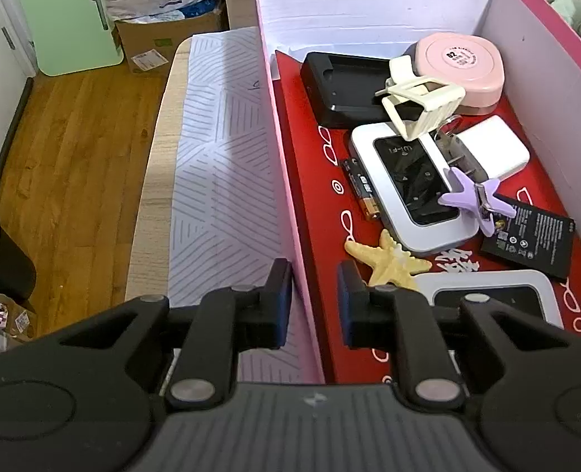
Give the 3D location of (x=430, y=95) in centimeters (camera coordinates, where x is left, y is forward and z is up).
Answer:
(-9.1, 25.0, 8.9)

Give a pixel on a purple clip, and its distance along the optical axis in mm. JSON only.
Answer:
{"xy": [477, 198], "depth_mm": 236}

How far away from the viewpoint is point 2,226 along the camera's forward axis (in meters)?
1.093

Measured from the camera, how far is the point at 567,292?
0.730ft

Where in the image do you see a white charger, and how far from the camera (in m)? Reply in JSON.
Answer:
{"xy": [494, 149], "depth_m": 0.258}

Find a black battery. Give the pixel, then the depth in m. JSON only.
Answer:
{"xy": [530, 237], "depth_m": 0.239}

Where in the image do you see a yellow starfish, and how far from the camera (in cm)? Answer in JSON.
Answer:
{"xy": [390, 263], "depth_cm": 21.6}

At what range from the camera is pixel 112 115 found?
1263 mm

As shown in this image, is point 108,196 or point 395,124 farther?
point 108,196

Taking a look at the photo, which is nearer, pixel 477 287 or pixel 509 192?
pixel 477 287

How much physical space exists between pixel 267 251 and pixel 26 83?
158.6 centimetres

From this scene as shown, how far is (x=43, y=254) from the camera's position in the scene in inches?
41.40

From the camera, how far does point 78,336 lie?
0.254 feet

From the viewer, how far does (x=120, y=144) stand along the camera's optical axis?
3.971ft

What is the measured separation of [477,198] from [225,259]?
15.8 centimetres

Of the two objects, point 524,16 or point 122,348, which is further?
point 524,16

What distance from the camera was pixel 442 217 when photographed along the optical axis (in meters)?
0.243

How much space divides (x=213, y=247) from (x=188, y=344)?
18.2 cm

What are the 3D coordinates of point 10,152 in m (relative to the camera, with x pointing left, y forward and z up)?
(0.996, 1.219, 0.253)

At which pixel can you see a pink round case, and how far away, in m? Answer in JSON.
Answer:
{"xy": [462, 65], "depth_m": 0.285}

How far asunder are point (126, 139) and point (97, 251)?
1.243 feet

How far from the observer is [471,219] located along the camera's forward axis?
0.244 meters
